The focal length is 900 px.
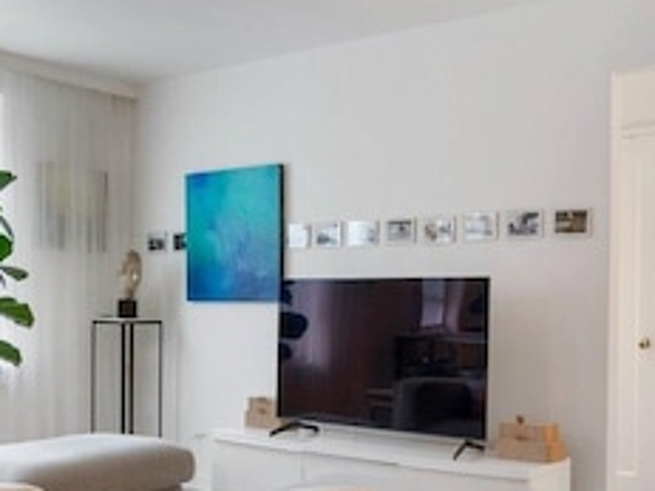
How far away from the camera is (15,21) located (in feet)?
15.5

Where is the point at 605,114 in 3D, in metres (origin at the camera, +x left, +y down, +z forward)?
(-1.25, -0.58, 4.05)

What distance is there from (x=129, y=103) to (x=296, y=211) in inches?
64.5

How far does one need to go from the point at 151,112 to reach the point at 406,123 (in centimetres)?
207

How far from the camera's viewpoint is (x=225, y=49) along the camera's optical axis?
17.2 ft

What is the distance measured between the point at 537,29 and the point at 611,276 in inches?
47.9

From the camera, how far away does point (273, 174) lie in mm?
5276

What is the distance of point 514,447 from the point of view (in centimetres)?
397

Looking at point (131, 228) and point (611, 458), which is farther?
point (131, 228)

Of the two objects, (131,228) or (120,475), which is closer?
(120,475)

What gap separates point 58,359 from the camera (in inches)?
219

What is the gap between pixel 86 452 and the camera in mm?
4203

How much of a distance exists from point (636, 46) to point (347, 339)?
1.94 m

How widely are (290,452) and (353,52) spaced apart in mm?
2164

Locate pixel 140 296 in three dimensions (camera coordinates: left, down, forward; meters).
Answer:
(1.22, 0.35, 6.00)

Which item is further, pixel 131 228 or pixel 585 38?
pixel 131 228

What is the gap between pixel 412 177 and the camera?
15.4 ft

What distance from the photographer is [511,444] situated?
397cm

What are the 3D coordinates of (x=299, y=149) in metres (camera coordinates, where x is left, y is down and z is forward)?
(0.15, -0.54, 5.21)

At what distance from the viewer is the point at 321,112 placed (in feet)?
16.8

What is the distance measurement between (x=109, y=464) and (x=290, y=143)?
2.08 meters
